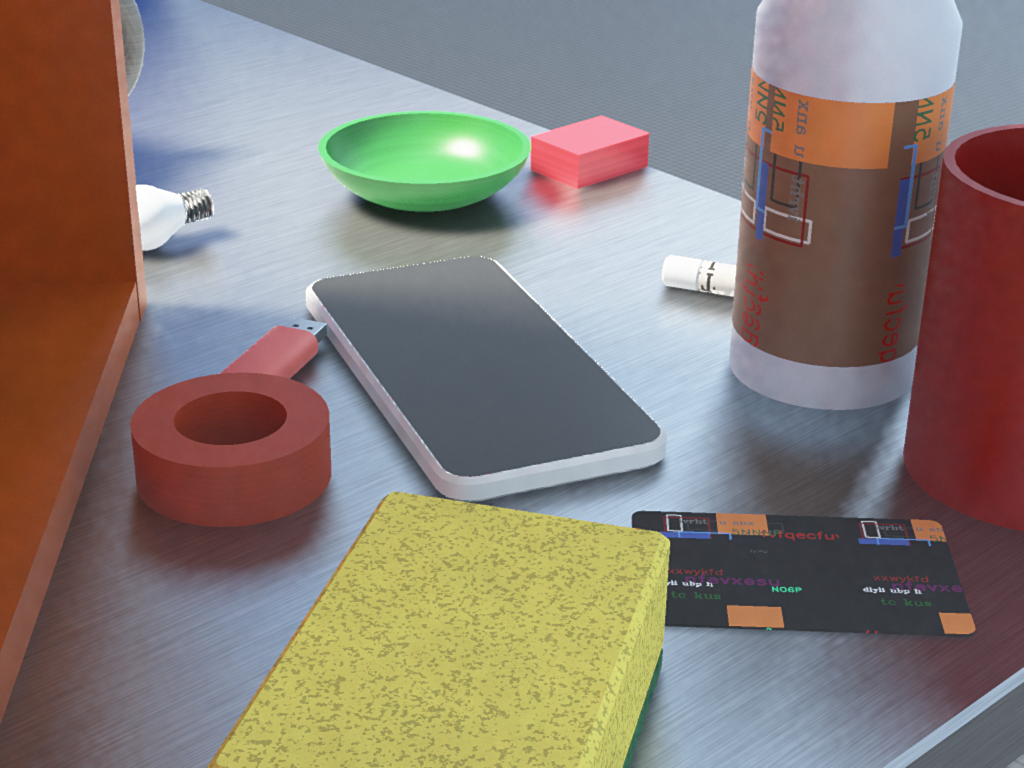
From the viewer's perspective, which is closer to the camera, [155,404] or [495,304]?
[155,404]

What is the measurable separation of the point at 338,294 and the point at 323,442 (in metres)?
0.116

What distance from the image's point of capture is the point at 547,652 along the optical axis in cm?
36.6

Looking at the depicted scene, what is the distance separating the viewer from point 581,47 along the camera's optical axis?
4.141 m

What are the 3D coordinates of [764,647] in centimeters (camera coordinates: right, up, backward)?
(6.3, -6.6, -43.2)

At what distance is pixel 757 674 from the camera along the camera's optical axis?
42.2cm

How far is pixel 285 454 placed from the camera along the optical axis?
47.6cm

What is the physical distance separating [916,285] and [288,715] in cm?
27.1

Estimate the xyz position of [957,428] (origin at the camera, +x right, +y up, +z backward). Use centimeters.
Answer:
(12.4, -1.2, -48.2)

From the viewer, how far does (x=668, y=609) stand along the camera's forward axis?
0.445 metres

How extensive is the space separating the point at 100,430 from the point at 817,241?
0.731 ft

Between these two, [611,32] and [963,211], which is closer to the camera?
[963,211]

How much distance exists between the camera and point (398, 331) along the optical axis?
570 millimetres

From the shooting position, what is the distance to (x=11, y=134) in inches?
22.09

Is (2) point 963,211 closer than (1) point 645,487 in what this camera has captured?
Yes

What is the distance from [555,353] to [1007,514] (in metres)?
0.152

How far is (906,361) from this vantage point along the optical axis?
1.795 ft
